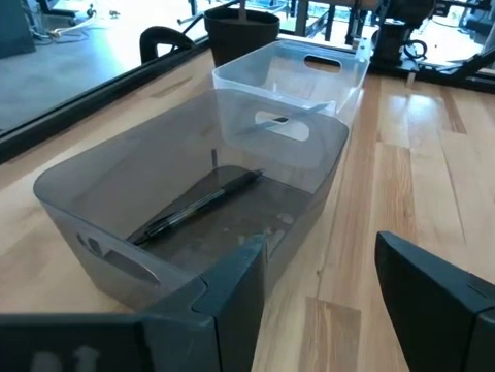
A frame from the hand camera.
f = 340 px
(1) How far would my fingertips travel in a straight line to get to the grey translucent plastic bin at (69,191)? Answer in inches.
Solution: 7.1 inches
